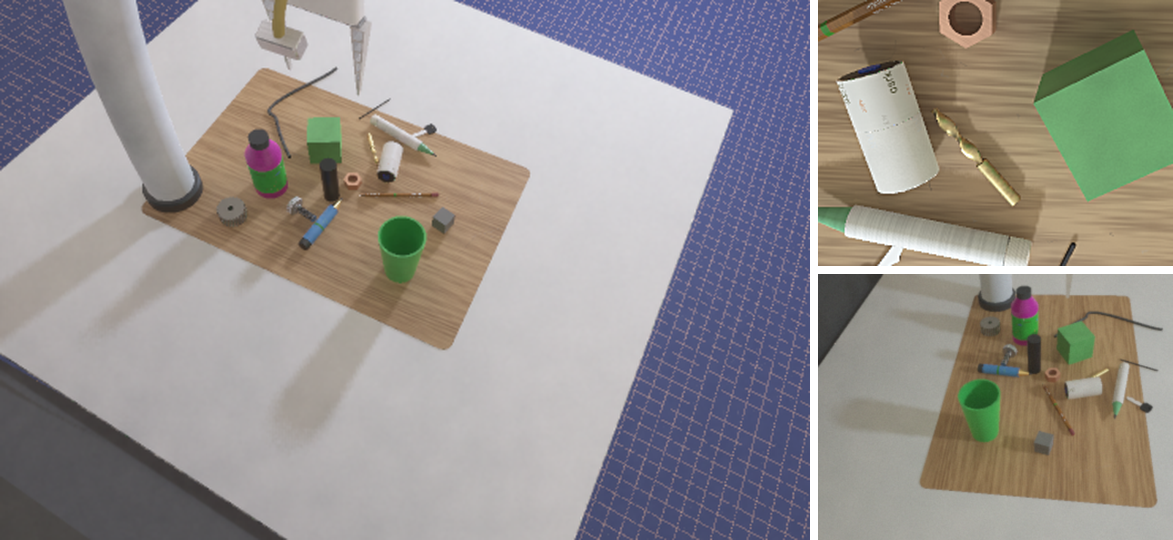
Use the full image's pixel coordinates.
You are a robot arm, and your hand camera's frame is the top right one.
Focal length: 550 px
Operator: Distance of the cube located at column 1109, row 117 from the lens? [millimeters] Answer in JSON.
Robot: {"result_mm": 236}
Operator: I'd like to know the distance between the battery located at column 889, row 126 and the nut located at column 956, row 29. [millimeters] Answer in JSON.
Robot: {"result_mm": 58}
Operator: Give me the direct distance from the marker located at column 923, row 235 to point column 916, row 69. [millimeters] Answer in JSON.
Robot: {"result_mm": 91}
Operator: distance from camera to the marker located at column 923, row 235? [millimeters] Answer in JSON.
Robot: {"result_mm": 313}
